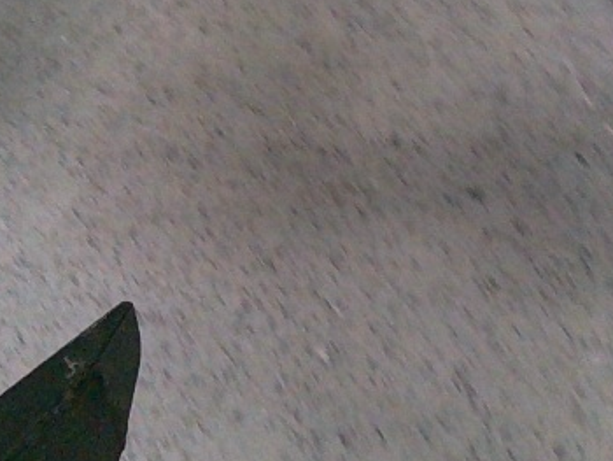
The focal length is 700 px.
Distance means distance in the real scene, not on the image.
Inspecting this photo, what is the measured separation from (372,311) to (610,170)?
0.296ft

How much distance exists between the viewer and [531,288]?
221 mm

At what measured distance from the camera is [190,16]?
0.910ft

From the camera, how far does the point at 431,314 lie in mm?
230

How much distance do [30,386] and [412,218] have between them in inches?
6.63

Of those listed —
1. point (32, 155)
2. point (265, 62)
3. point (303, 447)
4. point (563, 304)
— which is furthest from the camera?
point (32, 155)

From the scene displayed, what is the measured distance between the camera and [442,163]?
0.236 m

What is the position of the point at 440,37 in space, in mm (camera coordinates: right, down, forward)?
(48, -69, 242)

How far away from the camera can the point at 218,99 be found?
0.268 m

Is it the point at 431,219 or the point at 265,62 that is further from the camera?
the point at 265,62

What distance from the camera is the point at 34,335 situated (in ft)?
0.915

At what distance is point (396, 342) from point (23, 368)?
5.74 inches

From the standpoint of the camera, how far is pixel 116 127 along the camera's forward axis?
281mm

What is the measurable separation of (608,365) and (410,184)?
85mm

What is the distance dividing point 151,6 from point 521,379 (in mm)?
202

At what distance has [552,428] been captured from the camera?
8.40 inches

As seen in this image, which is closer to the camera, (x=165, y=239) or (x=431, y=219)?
(x=431, y=219)

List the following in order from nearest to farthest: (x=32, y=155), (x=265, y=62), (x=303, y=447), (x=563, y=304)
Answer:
(x=563, y=304) → (x=303, y=447) → (x=265, y=62) → (x=32, y=155)

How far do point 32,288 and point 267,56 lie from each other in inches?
5.07

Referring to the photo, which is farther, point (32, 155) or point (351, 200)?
point (32, 155)

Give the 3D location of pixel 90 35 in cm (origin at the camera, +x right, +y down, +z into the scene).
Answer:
(-9.0, -8.2, 29.2)

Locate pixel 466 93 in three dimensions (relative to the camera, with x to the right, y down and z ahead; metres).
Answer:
(0.056, -0.047, 0.236)

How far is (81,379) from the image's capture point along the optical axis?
0.281 feet
